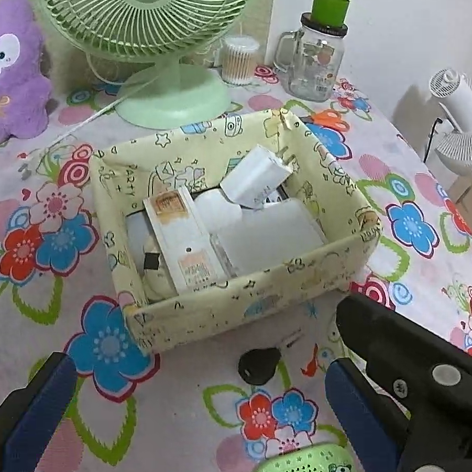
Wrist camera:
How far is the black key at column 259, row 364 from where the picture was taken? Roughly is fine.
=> 0.26 m from the camera.
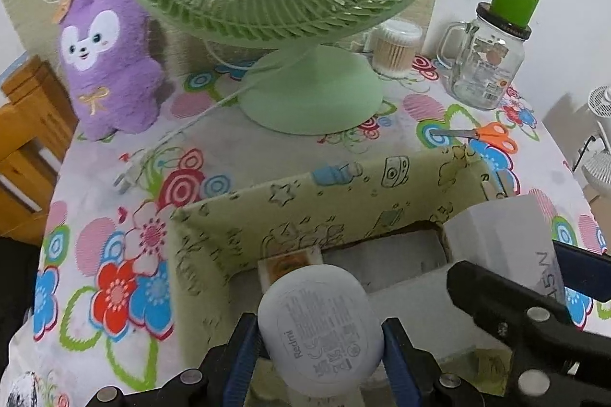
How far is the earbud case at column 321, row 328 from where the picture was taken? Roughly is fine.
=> 0.11 m from the camera.
